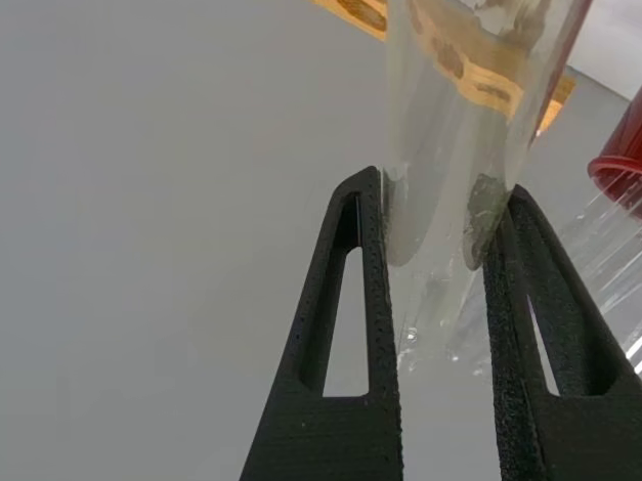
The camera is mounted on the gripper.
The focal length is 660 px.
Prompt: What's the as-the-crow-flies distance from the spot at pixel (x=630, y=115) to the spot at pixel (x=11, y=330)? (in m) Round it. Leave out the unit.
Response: 0.41

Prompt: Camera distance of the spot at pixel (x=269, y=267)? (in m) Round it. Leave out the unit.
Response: 0.43

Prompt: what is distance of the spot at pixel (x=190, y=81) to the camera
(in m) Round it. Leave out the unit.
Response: 0.44

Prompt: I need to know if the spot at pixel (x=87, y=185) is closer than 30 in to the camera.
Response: Yes.

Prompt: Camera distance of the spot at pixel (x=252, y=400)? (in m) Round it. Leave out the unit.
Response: 0.44

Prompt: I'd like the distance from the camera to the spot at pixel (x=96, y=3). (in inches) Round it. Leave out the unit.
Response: 18

